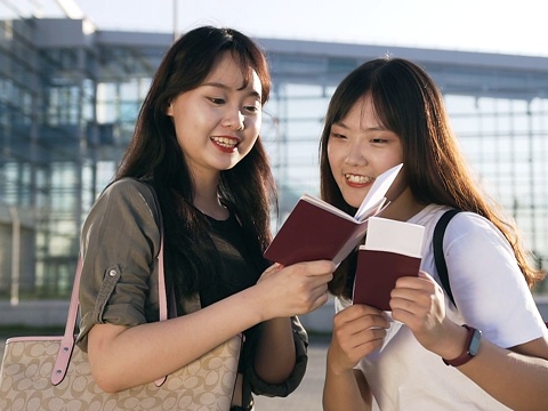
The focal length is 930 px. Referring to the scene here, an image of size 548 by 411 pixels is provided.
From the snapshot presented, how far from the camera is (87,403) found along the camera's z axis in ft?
7.69

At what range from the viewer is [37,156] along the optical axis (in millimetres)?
32478

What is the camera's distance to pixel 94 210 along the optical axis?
244 centimetres

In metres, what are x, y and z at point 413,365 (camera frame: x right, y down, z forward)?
(0.35, 0.41, 2.36)

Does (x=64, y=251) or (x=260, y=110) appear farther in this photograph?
(x=64, y=251)

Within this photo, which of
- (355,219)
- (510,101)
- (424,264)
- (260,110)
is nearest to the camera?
(355,219)

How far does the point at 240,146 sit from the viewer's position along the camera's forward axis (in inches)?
110

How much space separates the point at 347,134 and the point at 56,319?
53.4 ft

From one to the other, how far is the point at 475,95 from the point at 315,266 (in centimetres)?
3073

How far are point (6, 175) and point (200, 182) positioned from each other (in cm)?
2950

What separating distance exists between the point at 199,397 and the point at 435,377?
1.93 feet

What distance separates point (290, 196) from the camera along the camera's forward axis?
32.3 m

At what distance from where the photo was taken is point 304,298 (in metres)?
2.11

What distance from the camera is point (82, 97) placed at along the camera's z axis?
32471 millimetres

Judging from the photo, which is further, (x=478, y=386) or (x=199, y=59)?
(x=199, y=59)

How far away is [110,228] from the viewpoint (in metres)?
2.38

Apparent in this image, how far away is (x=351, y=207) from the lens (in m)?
2.88

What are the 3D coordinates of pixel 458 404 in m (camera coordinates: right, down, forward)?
(0.45, 0.49, 2.29)

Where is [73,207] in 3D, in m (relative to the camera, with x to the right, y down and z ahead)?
(-7.03, 0.06, 32.72)

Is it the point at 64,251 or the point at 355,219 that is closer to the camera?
the point at 355,219

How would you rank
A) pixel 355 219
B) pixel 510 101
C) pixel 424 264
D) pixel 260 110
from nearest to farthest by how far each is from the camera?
pixel 355 219
pixel 424 264
pixel 260 110
pixel 510 101

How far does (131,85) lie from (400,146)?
30764mm

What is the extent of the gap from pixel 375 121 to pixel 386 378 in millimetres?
699
